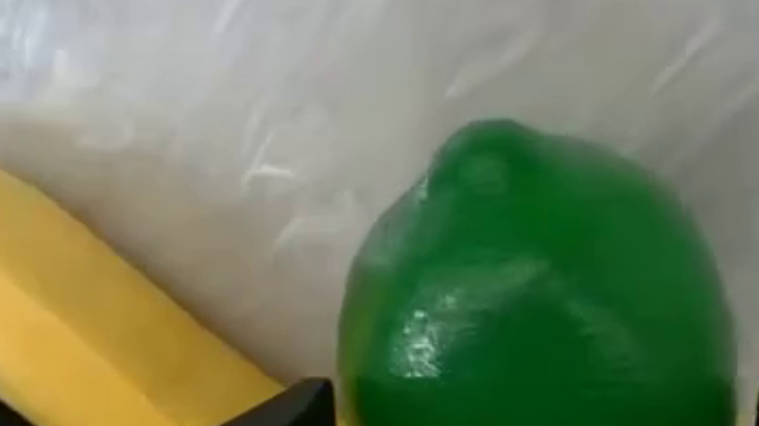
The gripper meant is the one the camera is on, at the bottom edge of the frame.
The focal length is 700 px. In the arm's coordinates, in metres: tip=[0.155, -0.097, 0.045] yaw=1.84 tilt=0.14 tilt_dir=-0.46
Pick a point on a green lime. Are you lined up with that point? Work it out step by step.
Green lime: pixel (534, 401)
Where the gripper would land: (550, 409)
Gap right in the image ≈ -0.002 m
Gap up in the image ≈ 0.009 m
Image right, in the arm's axes = (cos(yaw), sin(yaw)) = (cos(1.84), sin(1.84)) = (-0.266, 0.964)
Image up, in the arm's axes = (-sin(yaw), cos(yaw)) = (-0.964, -0.266)
Move = gap right × image right + gap up × image up = -0.002 × (-0.266, 0.964) + 0.009 × (-0.964, -0.266) = (-0.008, -0.004) m
New position = tip + move = (0.155, -0.097) + (-0.008, -0.004) = (0.147, -0.101) m
Distance to move = √((-0.008)² + (-0.004)²) = 0.009 m
Lined up (within 0.02 m)? 0.009 < 0.02, so yes
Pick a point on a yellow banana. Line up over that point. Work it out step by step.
Yellow banana: pixel (29, 304)
Where the gripper would land: (550, 409)
Gap right in the image ≈ -0.104 m
Gap up in the image ≈ 0.003 m
Image right, in the arm's axes = (cos(yaw), sin(yaw)) = (cos(1.84), sin(1.84)) = (-0.266, 0.964)
Image up, in the arm's axes = (-sin(yaw), cos(yaw)) = (-0.964, -0.266)
Move = gap right × image right + gap up × image up = -0.104 × (-0.266, 0.964) + 0.003 × (-0.964, -0.266) = (0.025, -0.101) m
New position = tip + move = (0.155, -0.097) + (0.025, -0.101) = (0.180, -0.198) m
Distance to move = √(0.025² + (-0.101)²) = 0.104 m
Already lined up (within 0.02 m)? 0.104 ≥ 0.02, so no
